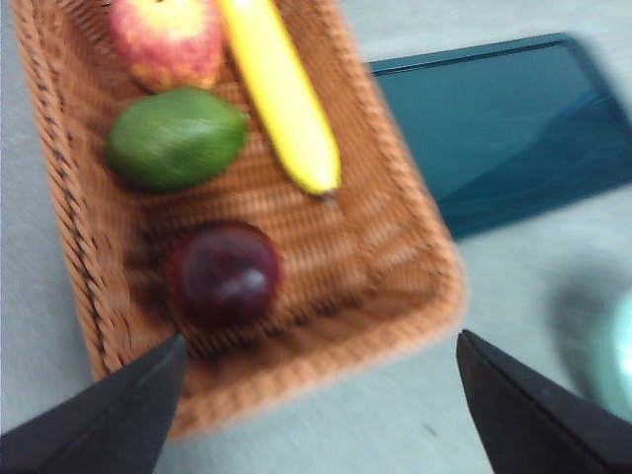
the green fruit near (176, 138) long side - 0.085 metres.
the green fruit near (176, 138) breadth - 0.054 metres.
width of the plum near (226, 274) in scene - 0.059 metres.
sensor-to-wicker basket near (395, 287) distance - 0.280 metres.
